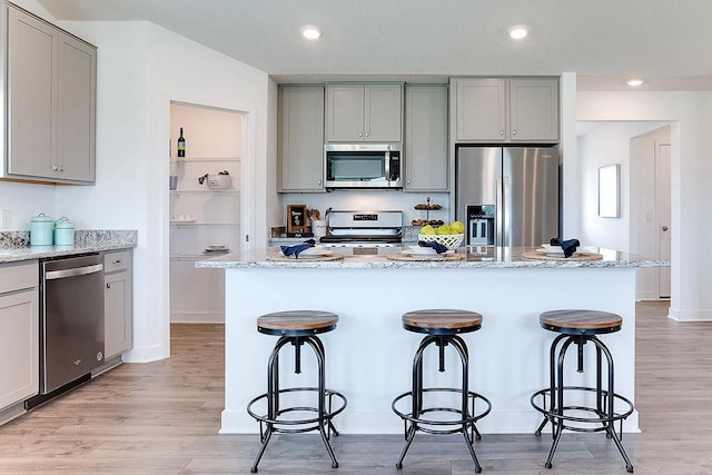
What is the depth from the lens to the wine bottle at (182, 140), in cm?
508.6
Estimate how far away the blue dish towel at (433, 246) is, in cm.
235.2
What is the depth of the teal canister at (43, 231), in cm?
337.5
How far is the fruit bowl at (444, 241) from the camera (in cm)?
249.6
